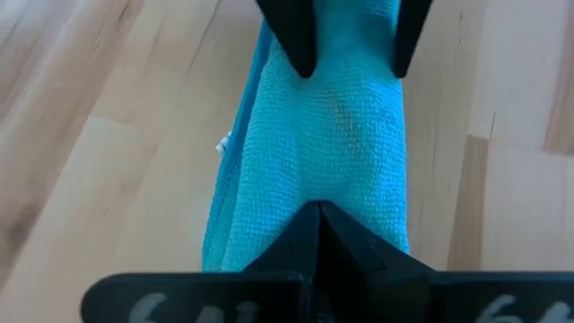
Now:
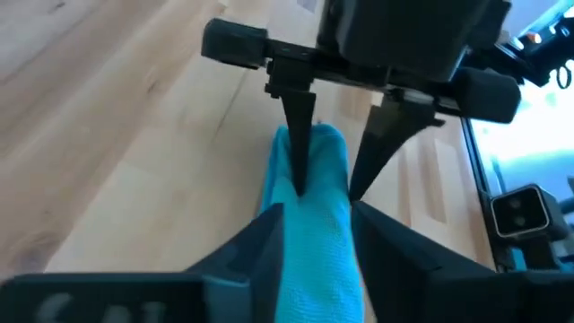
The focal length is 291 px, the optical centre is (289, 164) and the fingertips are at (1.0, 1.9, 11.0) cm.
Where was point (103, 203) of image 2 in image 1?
[75, 163]
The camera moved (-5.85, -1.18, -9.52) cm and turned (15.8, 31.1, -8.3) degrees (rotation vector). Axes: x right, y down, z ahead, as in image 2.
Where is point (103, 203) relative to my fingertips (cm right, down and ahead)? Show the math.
Same point in image 1: (75, 163)
Lens distortion: small
With the camera's turn undone = (75, 163) rotated by (-15.8, -31.1, 8.3) degrees = (-435, 204)
Disparity in x = -435 - 103 = -538 px
Pixels from centre = -435 - 289 = -724 px
Depth = (focal length * move right - pixels from centre * move ahead) / disparity = (291 * (-5.85) - (-724) * (-9.52)) / (-538) = (-1702.35 - 6892.48) / (-538) = -8594.83 / (-538) = 16.0 cm
Right of the camera = (x - centre x) * depth / focal length = (103 - 289) * 16.0 / 291 = -10.2 cm
Down from the camera = (y - centre y) * depth / focal length = (203 - 164) * 16.0 / 291 = 2.1 cm
Offset = (right, down, depth) - fingertips = (-10.2, 2.1, 16.0) - (1.0, 1.9, 11.0) = (-11.2, 0.2, 5.0) cm
Between the fingers? no
